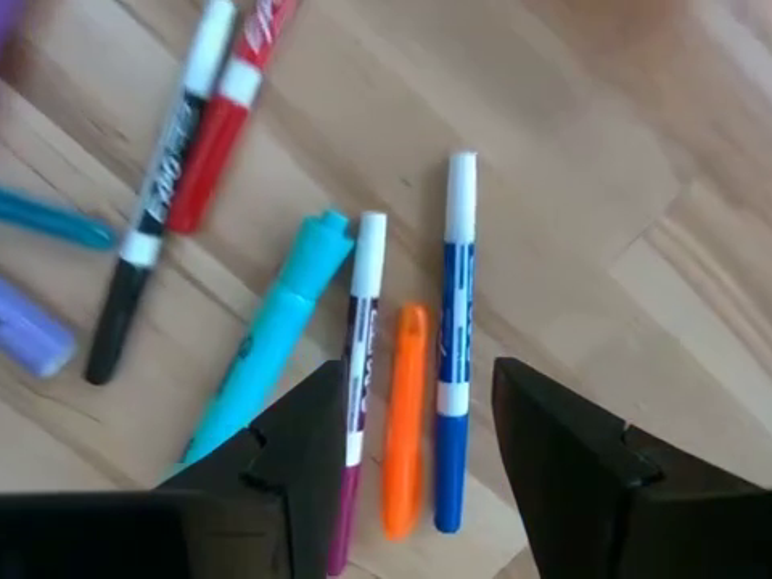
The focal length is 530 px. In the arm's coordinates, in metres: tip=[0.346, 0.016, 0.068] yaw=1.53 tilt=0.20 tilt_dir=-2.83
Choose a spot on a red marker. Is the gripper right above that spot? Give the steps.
Red marker: at (232, 102)
Where the gripper would land: (422, 309)
Gap right in the picture ≈ -0.061 m
Gap up in the picture ≈ 0.069 m
Picture right, in the arm's axes = (cos(yaw), sin(yaw)) = (cos(1.53), sin(1.53)) = (0.041, 0.999)
Picture up, in the arm's axes = (-sin(yaw), cos(yaw)) = (-0.999, 0.041)
Move = gap right × picture right + gap up × picture up = -0.061 × (0.041, 0.999) + 0.069 × (-0.999, 0.041) = (-0.071, -0.058) m
New position = tip + move = (0.346, 0.016) + (-0.071, -0.058) = (0.275, -0.042) m
Length of the move = √((-0.071)² + (-0.058)²) = 0.092 m
Lined up (within 0.02 m)? 0.092 ≥ 0.02, so no
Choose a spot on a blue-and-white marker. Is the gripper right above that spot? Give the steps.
Blue-and-white marker: at (460, 203)
Where the gripper would land: (422, 309)
Gap right in the picture ≈ 0.013 m
Gap up in the picture ≈ 0.037 m
Picture right, in the arm's axes = (cos(yaw), sin(yaw)) = (cos(1.53), sin(1.53)) = (0.041, 0.999)
Picture up, in the arm's axes = (-sin(yaw), cos(yaw)) = (-0.999, 0.041)
Move = gap right × picture right + gap up × picture up = 0.013 × (0.041, 0.999) + 0.037 × (-0.999, 0.041) = (-0.036, 0.015) m
New position = tip + move = (0.346, 0.016) + (-0.036, 0.015) = (0.310, 0.031) m
Length of the move = √((-0.036)² + 0.015²) = 0.039 m
Lined up (within 0.02 m)? 0.039 ≥ 0.02, so no
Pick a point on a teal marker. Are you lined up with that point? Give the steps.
Teal marker: at (322, 248)
Where the gripper would land: (422, 309)
Gap right in the picture ≈ -0.033 m
Gap up in the picture ≈ 0.022 m
Picture right, in the arm's axes = (cos(yaw), sin(yaw)) = (cos(1.53), sin(1.53)) = (0.041, 0.999)
Picture up, in the arm's axes = (-sin(yaw), cos(yaw)) = (-0.999, 0.041)
Move = gap right × picture right + gap up × picture up = -0.033 × (0.041, 0.999) + 0.022 × (-0.999, 0.041) = (-0.023, -0.032) m
New position = tip + move = (0.346, 0.016) + (-0.023, -0.032) = (0.323, -0.016) m
Length of the move = √((-0.023)² + (-0.032)²) = 0.039 m
Lined up (within 0.02 m)? 0.039 ≥ 0.02, so no
